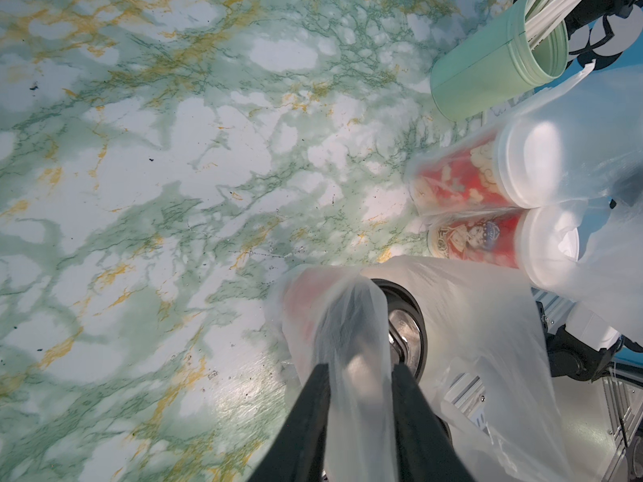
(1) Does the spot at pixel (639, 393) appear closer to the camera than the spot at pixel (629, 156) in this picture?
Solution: no
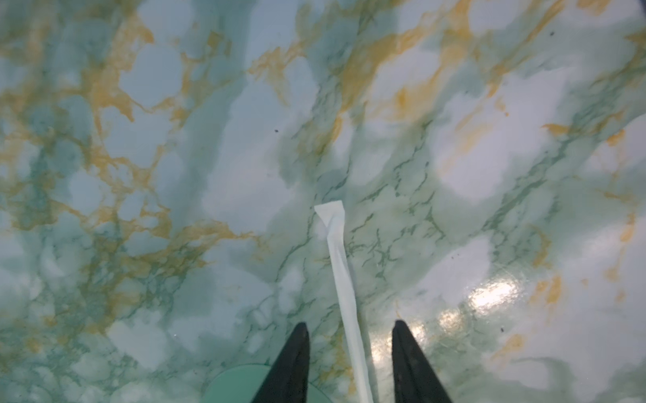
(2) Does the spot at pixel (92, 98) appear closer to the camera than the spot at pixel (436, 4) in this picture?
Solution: no
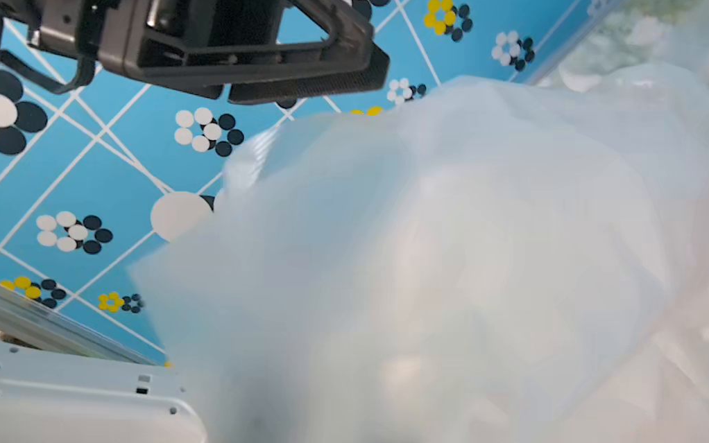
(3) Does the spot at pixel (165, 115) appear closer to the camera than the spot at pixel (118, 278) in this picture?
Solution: yes
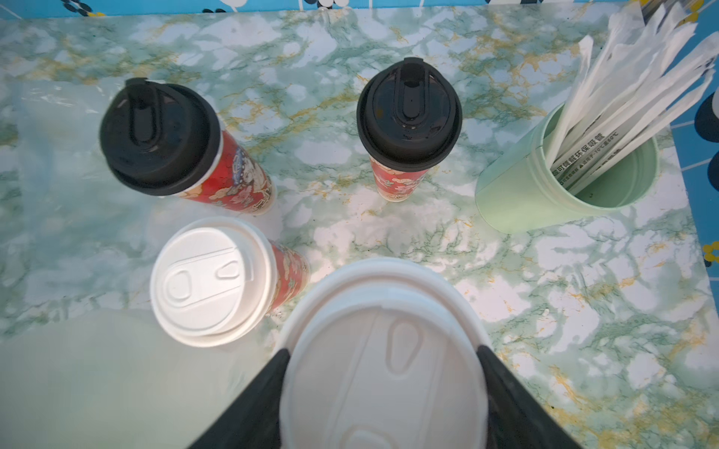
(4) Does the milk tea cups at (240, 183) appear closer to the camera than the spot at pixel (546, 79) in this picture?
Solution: yes
